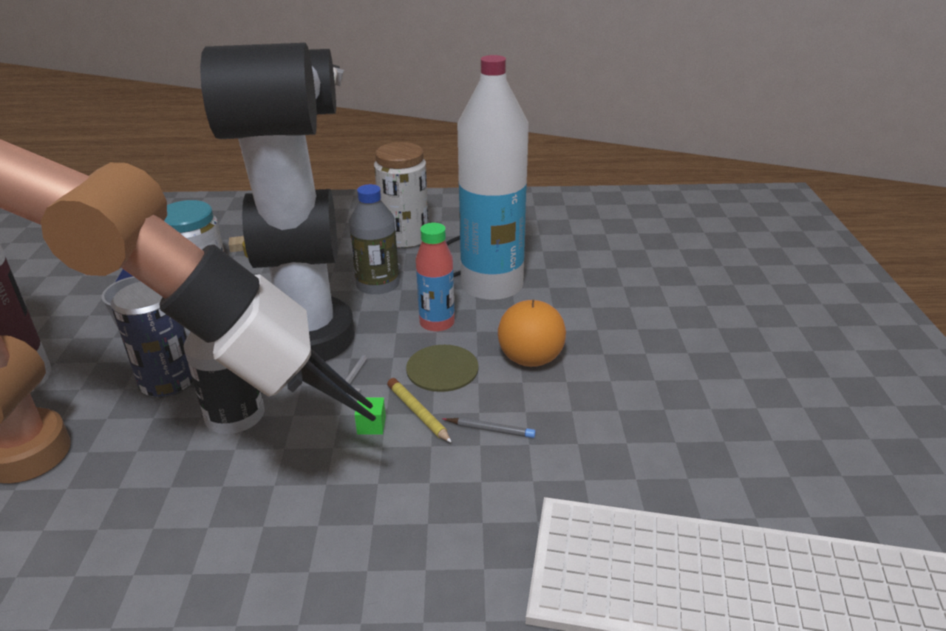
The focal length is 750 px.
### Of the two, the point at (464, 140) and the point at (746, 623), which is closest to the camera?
point at (746, 623)

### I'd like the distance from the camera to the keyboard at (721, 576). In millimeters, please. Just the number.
642

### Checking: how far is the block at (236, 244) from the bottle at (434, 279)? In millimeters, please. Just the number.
384

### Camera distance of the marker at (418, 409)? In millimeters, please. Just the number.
825

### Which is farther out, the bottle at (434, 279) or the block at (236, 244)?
block

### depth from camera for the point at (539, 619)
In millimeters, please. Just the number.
613

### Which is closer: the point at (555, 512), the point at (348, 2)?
point at (555, 512)

